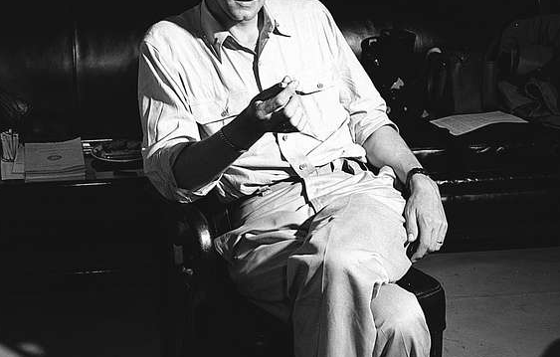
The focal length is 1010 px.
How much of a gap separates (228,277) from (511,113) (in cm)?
175

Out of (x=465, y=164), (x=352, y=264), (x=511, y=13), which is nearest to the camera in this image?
(x=352, y=264)

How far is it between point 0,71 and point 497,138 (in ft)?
5.76

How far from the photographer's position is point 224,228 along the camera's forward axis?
2.39 m

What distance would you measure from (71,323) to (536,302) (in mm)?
1502

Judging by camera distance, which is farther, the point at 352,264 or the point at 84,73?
the point at 84,73

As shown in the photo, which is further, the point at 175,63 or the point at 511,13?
the point at 511,13

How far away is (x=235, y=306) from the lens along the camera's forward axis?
219 cm

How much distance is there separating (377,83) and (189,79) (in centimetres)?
156

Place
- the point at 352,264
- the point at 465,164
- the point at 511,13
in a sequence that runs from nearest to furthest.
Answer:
the point at 352,264 < the point at 465,164 < the point at 511,13

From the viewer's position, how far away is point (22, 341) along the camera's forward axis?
306 centimetres

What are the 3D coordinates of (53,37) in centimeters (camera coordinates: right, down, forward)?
(-82, -51, 366)

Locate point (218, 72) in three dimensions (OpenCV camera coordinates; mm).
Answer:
(-143, -248, 2347)

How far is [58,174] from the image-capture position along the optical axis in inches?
120

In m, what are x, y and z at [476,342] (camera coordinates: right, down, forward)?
(0.59, 0.49, 3.05)

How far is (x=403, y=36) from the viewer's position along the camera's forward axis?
12.6 ft

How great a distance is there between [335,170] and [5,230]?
4.07ft

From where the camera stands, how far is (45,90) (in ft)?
12.0

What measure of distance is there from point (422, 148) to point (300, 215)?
1263mm

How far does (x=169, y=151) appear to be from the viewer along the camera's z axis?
2.19m

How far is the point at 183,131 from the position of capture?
7.32ft

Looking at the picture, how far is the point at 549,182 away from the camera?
3.42 m
